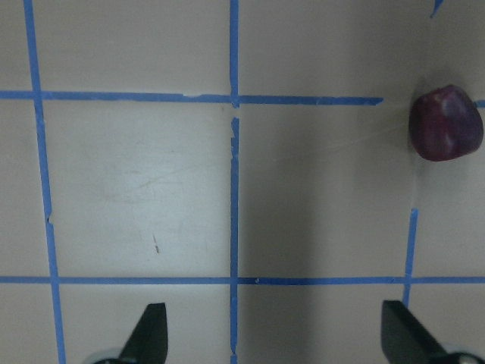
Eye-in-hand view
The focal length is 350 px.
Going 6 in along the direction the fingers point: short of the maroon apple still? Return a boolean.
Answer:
True
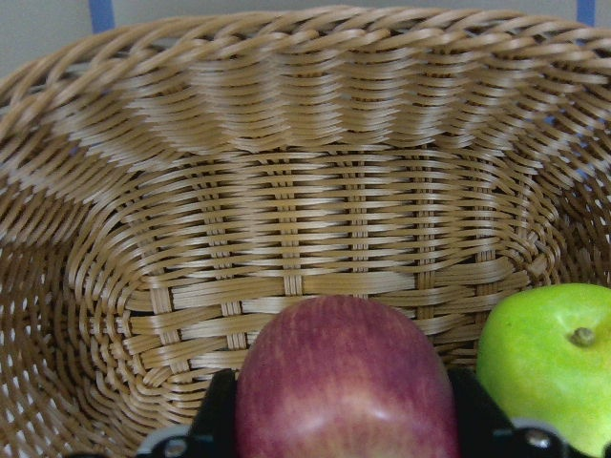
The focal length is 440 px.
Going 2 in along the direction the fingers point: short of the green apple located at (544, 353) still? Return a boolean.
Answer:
False
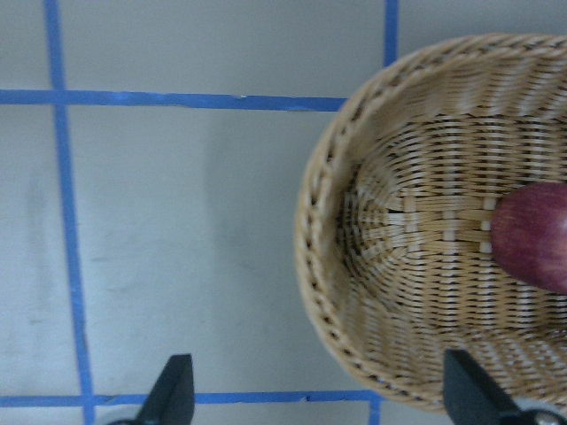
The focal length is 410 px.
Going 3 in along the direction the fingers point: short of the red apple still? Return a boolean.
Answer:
True
